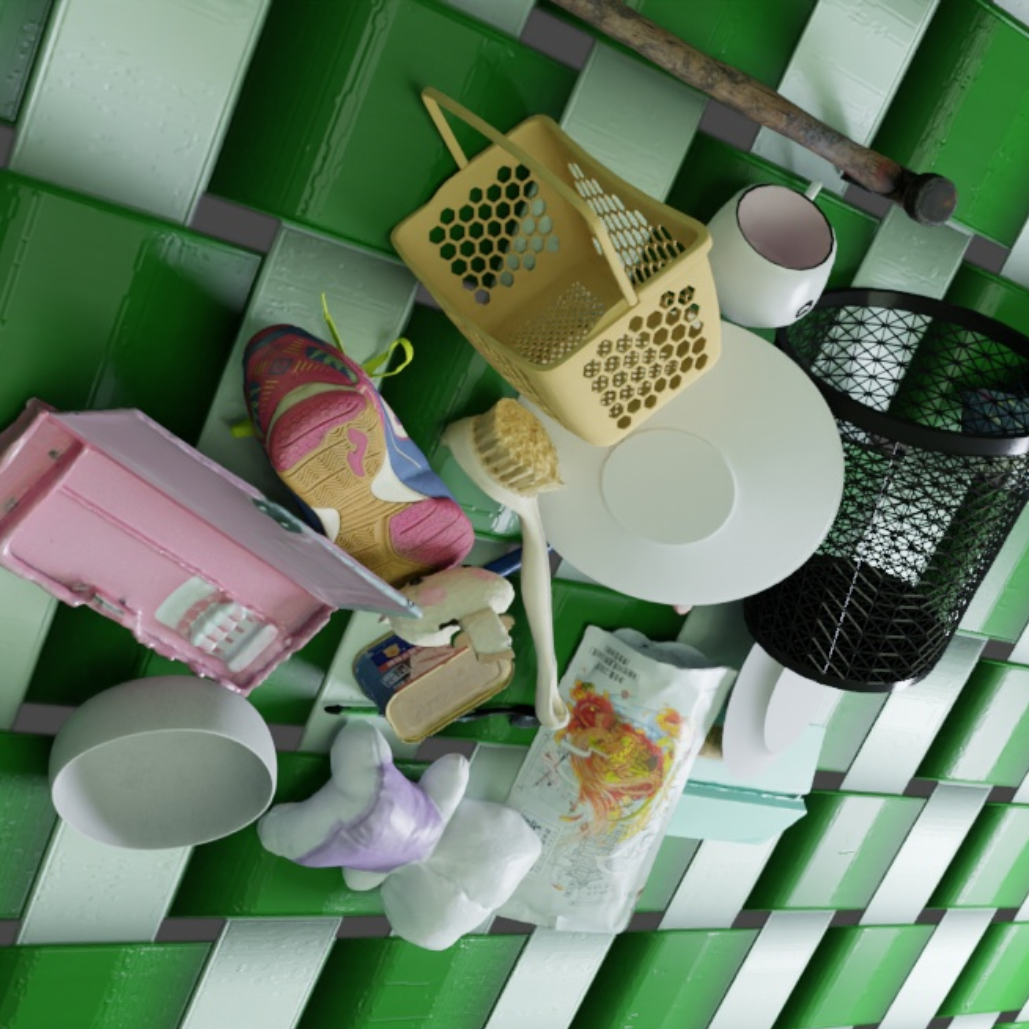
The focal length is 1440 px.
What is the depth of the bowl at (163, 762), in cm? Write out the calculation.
Endpoints: (48, 762), (277, 762)
Actual size ≈ 14.5 cm
Apparent size = 277 − 48 = 229 px
Distance from the camera = focal length × actual size ÷ apparent size = 1440 × 14.5 ÷ 229 = 91.2 cm
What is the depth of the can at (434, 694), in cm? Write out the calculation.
Endpoints: (353, 675), (512, 675)
Actual size ≈ 11.2 cm
Apparent size = 512 − 353 = 159 px
Distance from the camera = focal length × actual size ÷ apparent size = 1440 × 11.2 ÷ 159 = 101.4 cm
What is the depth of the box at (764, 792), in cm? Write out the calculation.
Endpoints: (667, 834), (824, 727)
Actual size ≈ 16.8 cm
Apparent size = √((824 − 667)² + (834 − 727)²) = 190 px
Distance from the camera = focal length × actual size ÷ apparent size = 1440 × 16.8 ÷ 190 = 127.3 cm
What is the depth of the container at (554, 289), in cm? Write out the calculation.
Endpoints: (421, 102), (719, 309)
Actual size ≈ 20.7 cm
Apparent size = √((719 − 421)² + (309 − 102)²) = 363 px
Distance from the camera = focal length × actual size ÷ apparent size = 1440 × 20.7 ÷ 363 = 82.1 cm
